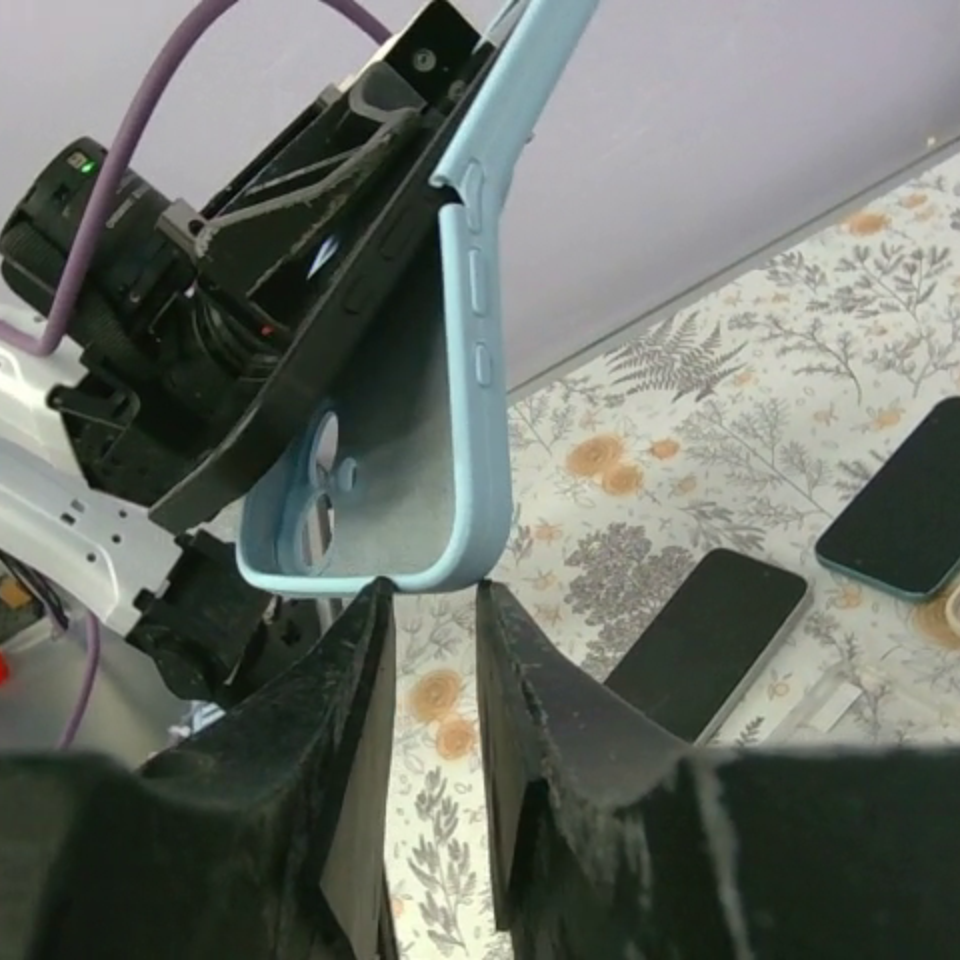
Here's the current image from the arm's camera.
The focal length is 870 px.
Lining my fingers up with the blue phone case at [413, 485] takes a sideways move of 0.2 inches to the left.
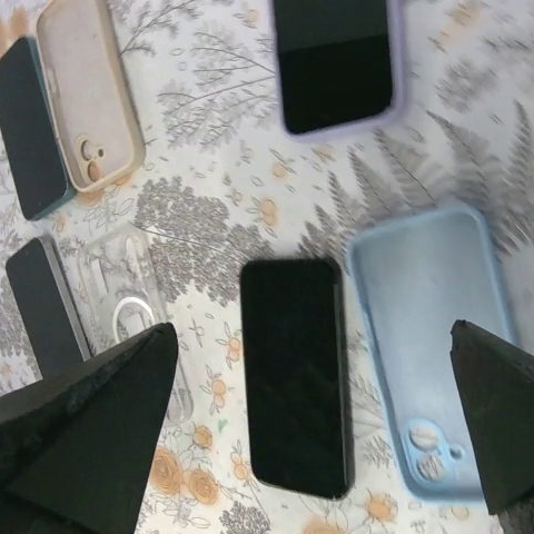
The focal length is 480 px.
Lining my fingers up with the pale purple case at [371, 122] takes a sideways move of 1.2 inches to the right.
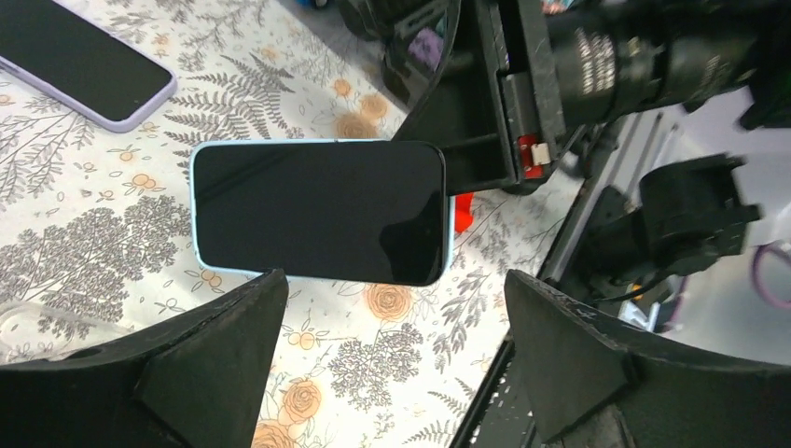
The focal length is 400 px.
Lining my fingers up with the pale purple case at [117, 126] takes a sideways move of 8.8 inches to the left.
